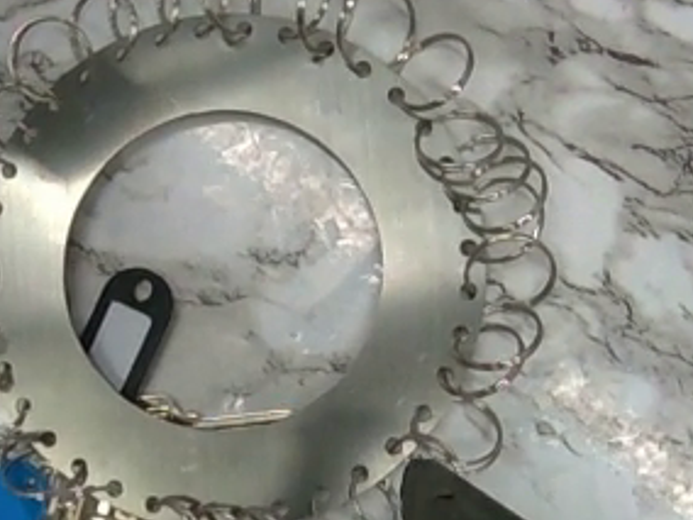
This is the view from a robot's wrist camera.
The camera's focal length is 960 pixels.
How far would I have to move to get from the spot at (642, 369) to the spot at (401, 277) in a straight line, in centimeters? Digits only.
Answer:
6.6
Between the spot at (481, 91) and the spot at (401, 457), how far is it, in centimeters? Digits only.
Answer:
10.0
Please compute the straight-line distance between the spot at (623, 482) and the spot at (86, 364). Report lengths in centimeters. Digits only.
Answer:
14.7
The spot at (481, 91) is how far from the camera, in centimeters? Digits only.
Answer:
26.8
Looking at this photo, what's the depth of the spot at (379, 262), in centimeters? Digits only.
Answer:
26.4
